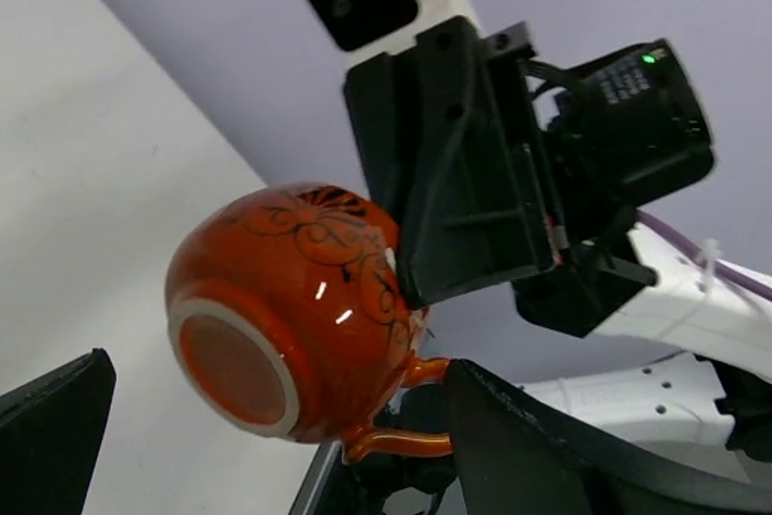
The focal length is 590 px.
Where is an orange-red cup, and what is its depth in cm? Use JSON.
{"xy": [296, 333], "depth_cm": 15.5}
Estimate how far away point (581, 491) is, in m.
0.077
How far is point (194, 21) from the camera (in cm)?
71.9
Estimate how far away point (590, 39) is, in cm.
58.8
